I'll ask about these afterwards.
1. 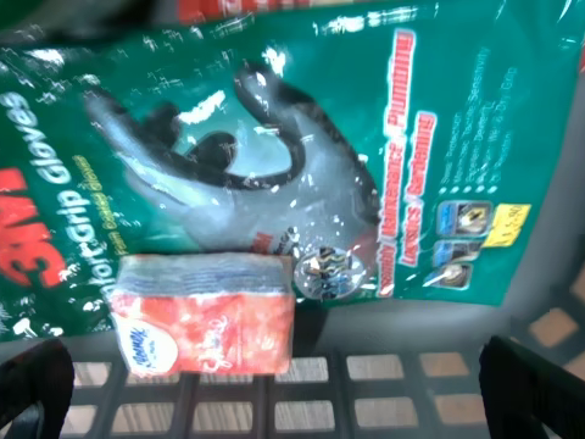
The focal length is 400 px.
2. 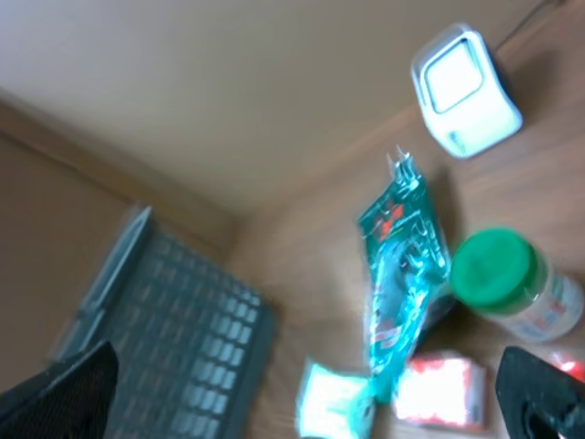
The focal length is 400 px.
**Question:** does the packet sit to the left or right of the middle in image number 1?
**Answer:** Left

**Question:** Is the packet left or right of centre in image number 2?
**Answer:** Right

